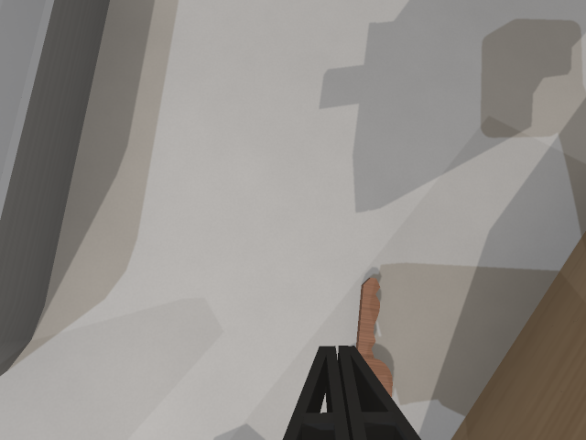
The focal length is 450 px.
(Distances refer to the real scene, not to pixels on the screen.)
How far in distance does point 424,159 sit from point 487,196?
30 millimetres

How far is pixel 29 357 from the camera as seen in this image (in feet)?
0.472

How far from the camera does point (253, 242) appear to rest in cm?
16.3

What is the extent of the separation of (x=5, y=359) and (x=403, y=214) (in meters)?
0.142

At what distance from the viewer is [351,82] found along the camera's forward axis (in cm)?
18.3

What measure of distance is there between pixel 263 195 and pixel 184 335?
0.057 metres

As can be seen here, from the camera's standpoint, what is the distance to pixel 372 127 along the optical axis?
0.592ft

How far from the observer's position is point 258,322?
0.158 meters

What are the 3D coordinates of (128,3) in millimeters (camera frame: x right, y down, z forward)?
(-64, -84, 175)

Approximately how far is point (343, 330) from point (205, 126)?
0.299 feet

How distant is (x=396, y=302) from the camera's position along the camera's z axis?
0.167 metres

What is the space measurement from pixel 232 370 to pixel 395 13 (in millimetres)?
160

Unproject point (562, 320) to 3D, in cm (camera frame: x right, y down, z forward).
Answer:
(9.4, 3.5, 15.6)

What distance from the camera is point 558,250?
0.182 meters

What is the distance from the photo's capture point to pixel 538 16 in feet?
0.676

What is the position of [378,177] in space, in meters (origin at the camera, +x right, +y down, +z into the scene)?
(0.034, -0.017, 0.176)

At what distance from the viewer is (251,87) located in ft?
0.576

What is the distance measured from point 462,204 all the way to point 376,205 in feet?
0.119
